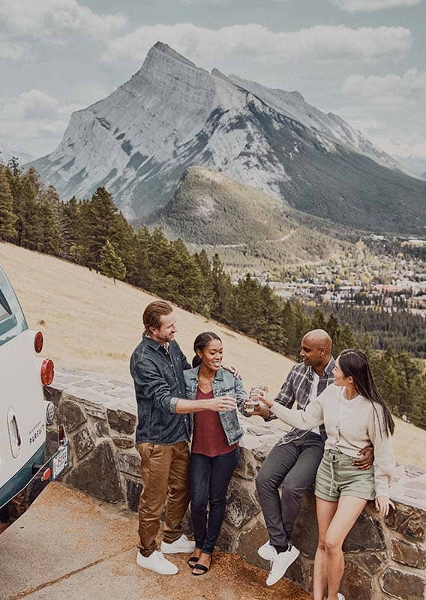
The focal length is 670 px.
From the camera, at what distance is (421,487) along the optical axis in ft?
13.0

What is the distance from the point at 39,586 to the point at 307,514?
1781 millimetres

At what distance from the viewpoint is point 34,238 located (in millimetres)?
57500

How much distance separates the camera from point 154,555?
15.0 feet

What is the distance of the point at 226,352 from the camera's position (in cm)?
4703

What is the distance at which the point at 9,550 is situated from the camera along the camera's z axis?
4754mm

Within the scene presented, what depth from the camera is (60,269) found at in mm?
52062

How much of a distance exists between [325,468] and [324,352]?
29.0 inches

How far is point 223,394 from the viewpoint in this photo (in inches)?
178

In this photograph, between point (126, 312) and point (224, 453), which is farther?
point (126, 312)

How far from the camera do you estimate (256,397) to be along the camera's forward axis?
4.34 meters

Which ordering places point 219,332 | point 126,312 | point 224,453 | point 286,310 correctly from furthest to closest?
point 286,310, point 219,332, point 126,312, point 224,453

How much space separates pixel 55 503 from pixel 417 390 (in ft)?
196

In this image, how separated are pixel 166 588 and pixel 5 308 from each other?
208 cm

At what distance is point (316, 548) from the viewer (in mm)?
4230

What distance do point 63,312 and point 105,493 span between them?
33.9 meters

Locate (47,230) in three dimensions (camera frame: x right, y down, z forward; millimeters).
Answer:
(-14190, -5953, 57688)

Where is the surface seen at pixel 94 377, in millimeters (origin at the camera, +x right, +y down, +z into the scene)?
(-1134, 745, 6453)

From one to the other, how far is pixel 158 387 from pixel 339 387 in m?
1.15

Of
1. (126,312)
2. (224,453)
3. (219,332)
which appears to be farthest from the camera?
(219,332)

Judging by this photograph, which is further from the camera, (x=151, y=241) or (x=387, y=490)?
(x=151, y=241)

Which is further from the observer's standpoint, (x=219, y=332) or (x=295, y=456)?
(x=219, y=332)

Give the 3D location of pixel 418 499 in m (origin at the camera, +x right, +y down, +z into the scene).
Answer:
(1.15, 1.12, 3.77)
